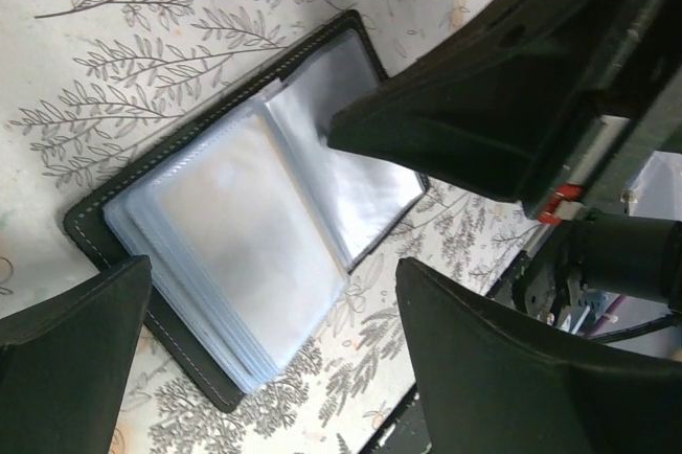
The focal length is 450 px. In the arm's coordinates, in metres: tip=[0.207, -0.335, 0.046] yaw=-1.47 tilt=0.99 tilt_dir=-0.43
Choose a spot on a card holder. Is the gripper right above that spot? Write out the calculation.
Card holder: pixel (88, 231)
Going straight down, the gripper lands at: (233, 253)
Gap right in the picture ≈ -0.049 m
Gap up in the picture ≈ 0.011 m
Picture right, in the arm's axes = (cos(yaw), sin(yaw)) = (cos(-1.47), sin(-1.47)) = (0.101, -0.995)
Picture up, in the arm's axes = (-sin(yaw), cos(yaw)) = (0.995, 0.101)
Move = gap right × picture right + gap up × picture up = -0.049 × (0.101, -0.995) + 0.011 × (0.995, 0.101) = (0.006, 0.050) m
Goal = tip + move = (0.207, -0.335) + (0.006, 0.050) = (0.213, -0.285) m
Distance to move = √(0.006² + 0.050²) = 0.050 m
Lined up (within 0.02 m)? 0.050 ≥ 0.02, so no
